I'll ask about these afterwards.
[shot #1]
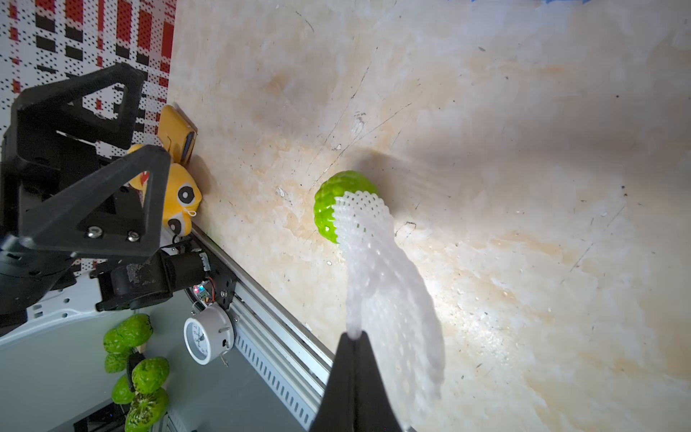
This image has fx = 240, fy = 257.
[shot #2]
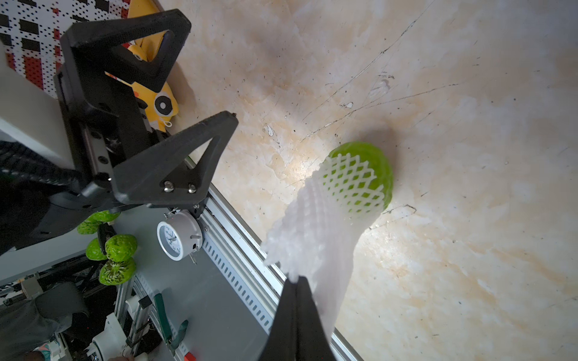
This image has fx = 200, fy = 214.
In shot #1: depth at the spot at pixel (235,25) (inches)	15.8
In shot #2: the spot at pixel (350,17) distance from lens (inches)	8.6
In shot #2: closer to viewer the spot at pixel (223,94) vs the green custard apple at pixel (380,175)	green custard apple at pixel (380,175)
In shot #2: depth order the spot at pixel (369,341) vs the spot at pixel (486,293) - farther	spot at pixel (369,341)
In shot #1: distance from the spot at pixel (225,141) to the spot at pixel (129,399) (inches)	29.9
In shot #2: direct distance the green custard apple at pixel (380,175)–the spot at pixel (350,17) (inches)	6.5
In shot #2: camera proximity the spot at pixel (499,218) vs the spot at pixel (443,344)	spot at pixel (499,218)
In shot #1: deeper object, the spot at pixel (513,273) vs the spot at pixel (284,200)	spot at pixel (284,200)
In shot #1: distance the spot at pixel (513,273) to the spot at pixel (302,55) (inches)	13.6
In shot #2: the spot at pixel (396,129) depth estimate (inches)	8.5
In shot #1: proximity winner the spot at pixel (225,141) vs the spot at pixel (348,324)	spot at pixel (348,324)
